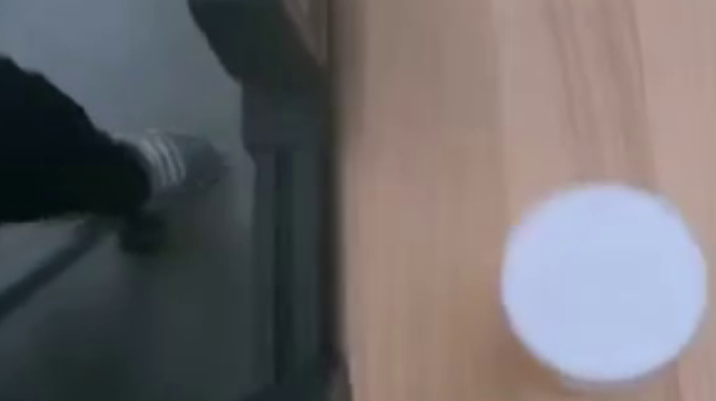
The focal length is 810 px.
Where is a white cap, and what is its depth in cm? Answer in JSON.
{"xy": [605, 263], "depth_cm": 18.1}
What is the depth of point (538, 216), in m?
0.185
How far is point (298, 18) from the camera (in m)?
0.222
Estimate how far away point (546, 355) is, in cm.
17.5
